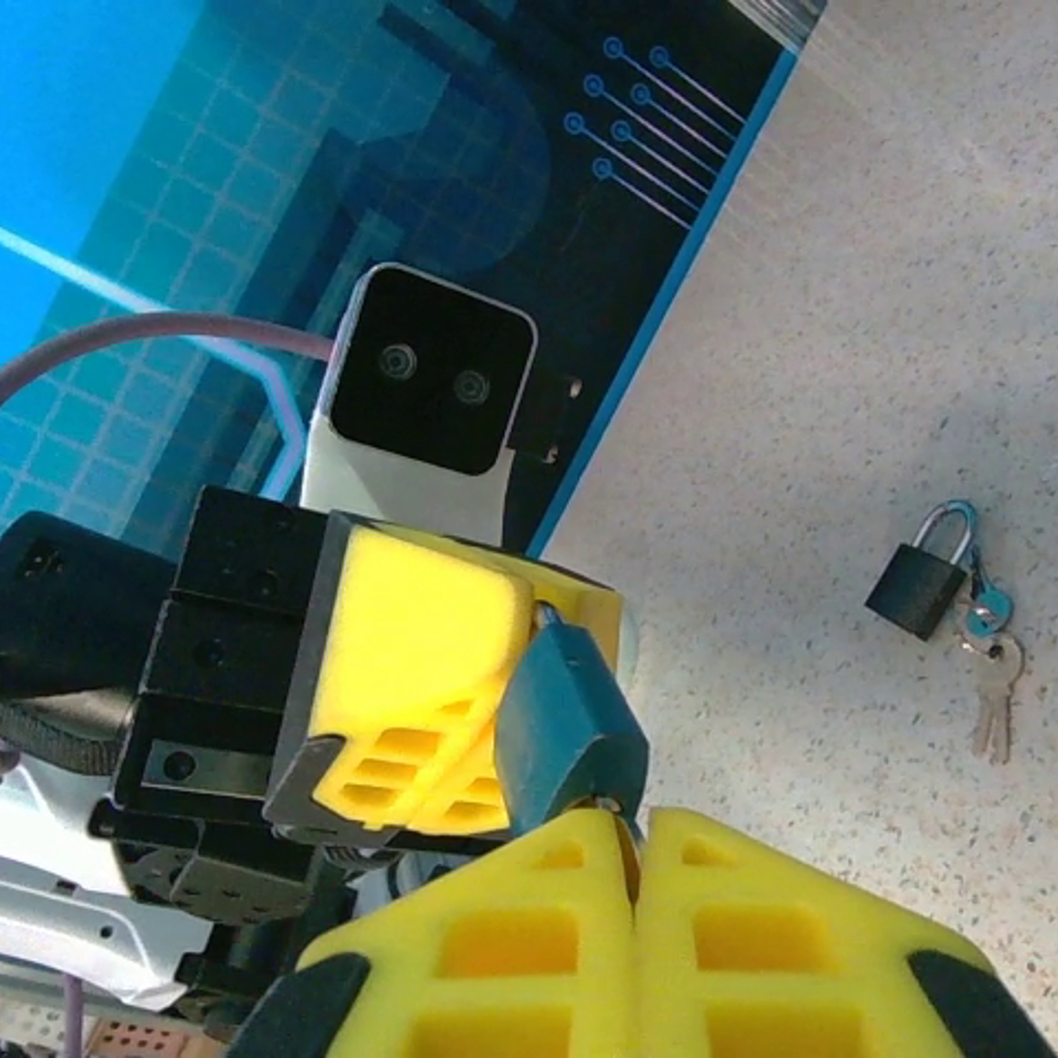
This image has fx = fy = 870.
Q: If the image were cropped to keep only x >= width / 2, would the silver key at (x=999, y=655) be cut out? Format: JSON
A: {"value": "no"}
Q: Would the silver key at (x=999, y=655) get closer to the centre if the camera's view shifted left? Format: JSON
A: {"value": "no"}
